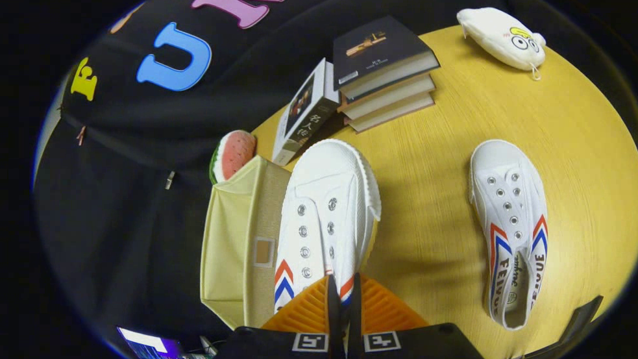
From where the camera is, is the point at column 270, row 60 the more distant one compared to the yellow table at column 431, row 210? Yes.
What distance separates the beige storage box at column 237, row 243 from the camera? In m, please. About 0.395 m.
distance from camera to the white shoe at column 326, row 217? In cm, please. About 14.3 cm.
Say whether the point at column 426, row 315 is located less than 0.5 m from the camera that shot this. Yes.
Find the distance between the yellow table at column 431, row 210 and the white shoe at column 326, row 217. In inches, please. About 7.4 in.
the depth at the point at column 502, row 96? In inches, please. About 8.8 in.
